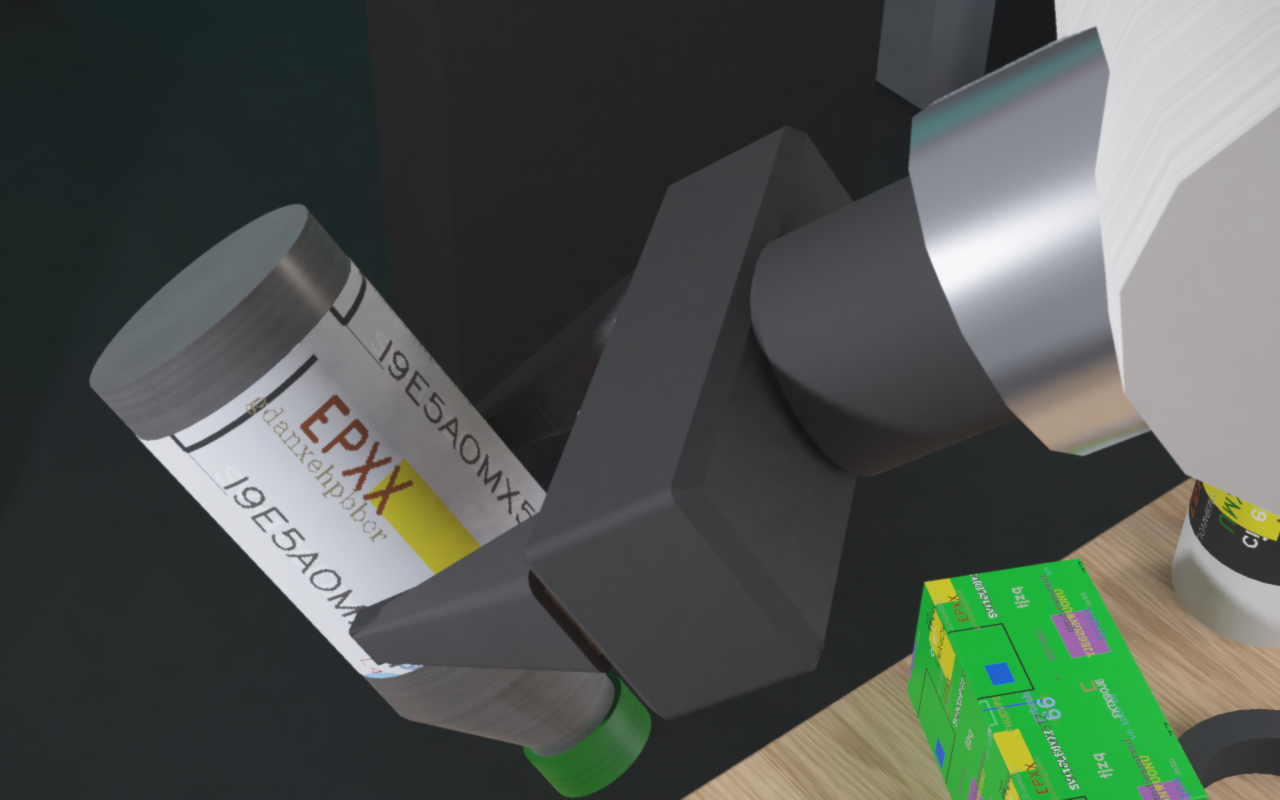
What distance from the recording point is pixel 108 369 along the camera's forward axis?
0.420m

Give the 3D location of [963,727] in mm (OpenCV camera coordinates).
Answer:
(129, 131, 767)

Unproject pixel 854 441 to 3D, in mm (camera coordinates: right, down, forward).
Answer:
(42, 8, 375)

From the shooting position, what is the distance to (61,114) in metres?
2.806

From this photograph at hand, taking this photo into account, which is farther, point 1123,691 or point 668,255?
point 1123,691

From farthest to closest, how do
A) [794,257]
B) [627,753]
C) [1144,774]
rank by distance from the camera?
1. [1144,774]
2. [627,753]
3. [794,257]

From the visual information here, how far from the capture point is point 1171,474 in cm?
226.9

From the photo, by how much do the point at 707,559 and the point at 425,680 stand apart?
11.6cm

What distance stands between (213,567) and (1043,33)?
128.5cm

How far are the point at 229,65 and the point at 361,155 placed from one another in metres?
0.325

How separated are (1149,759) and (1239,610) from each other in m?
0.153

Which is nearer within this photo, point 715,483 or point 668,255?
point 715,483

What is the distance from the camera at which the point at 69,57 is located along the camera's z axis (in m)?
2.922

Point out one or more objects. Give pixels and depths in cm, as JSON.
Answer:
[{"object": "bottle", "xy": [349, 473], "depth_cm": 41.1}]

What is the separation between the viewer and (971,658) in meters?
0.760

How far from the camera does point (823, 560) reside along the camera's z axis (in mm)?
367

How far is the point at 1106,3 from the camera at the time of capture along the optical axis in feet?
1.122

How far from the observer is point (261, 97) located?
2.847m
